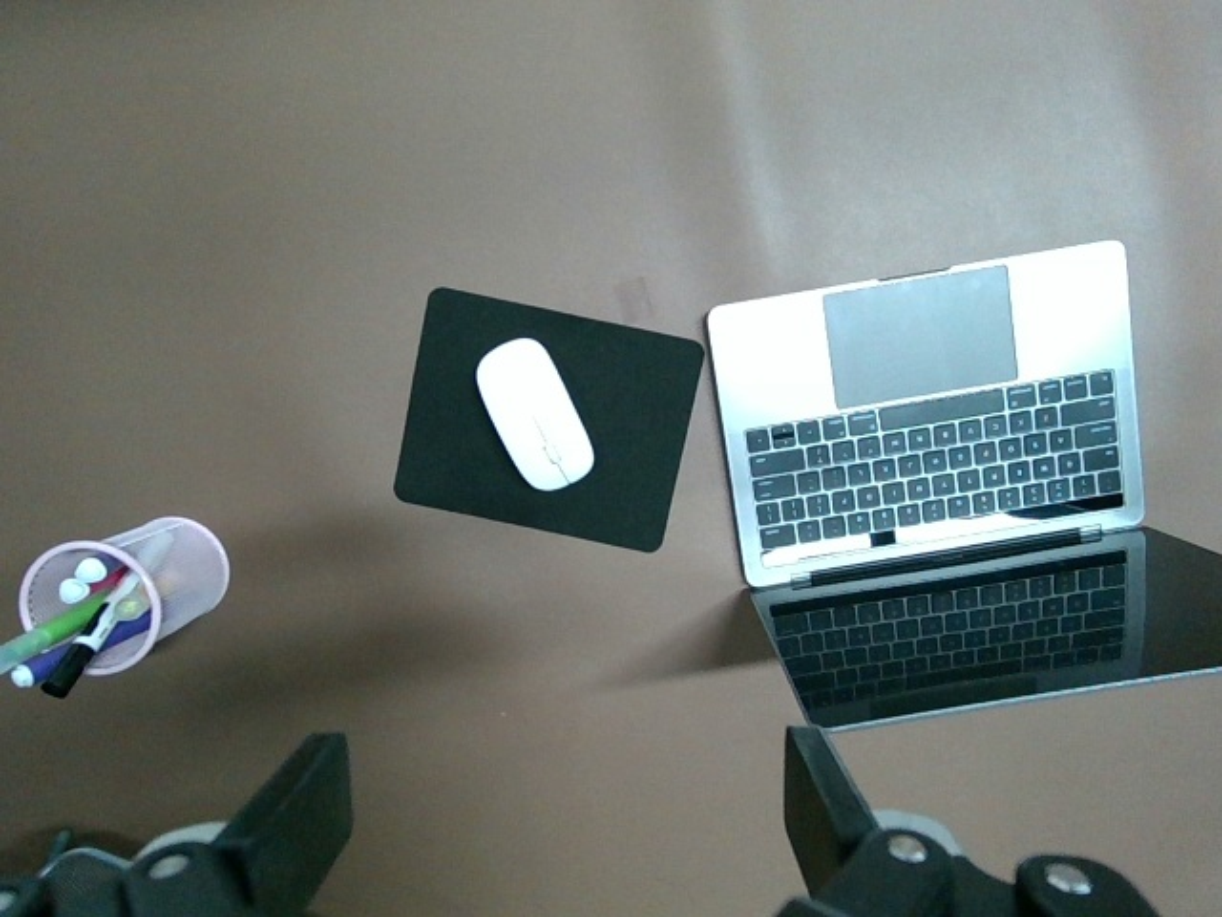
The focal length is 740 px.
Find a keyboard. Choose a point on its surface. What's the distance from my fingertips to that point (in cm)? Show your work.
Where the fingertips would meet: at (570, 746), depth ≈ 16.4 cm
Keyboard: at (1033, 444), depth ≈ 54.1 cm
Forward = object depth − fingertip depth = 54.1 − 16.4 = 37.7 cm
Right of the fingertips ≈ 31.7 cm
Down from the fingertips ≈ -7.9 cm
Total distance = √(forward² + right² + down²) = √(37.7² + 31.7² + (-7.9)²) = 49.9 cm
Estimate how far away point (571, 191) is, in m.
0.53
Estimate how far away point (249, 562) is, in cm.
56.8
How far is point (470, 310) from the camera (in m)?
0.54
